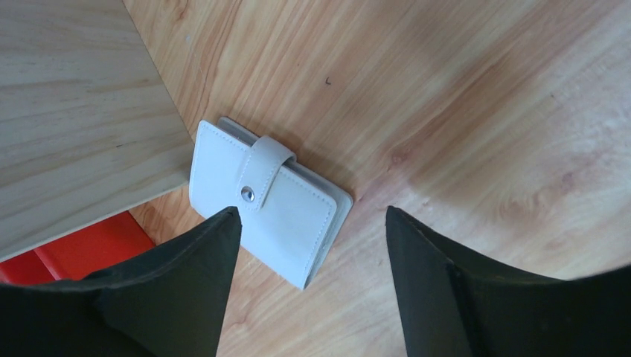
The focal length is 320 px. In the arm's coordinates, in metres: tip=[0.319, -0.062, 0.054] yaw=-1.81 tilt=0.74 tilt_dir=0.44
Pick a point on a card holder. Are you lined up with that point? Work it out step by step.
Card holder: pixel (248, 175)
Where the gripper would land if lowered straight down: (324, 198)
Offset right in the image ≈ -0.048 m
Offset up in the image ≈ 0.007 m
Image right, in the arm's axes = (cos(yaw), sin(yaw)) = (cos(-1.81), sin(-1.81)) = (-0.237, -0.972)
Image up, in the arm's axes = (-sin(yaw), cos(yaw)) = (0.972, -0.237)
Move = offset right × image right + offset up × image up = -0.048 × (-0.237, -0.972) + 0.007 × (0.972, -0.237) = (0.018, 0.045) m
Goal = tip + move = (0.319, -0.062) + (0.018, 0.045) = (0.337, -0.017) m
Distance to move = √(0.018² + 0.045²) = 0.048 m
Lined up (within 0.02 m)? 0.048 ≥ 0.02, so no
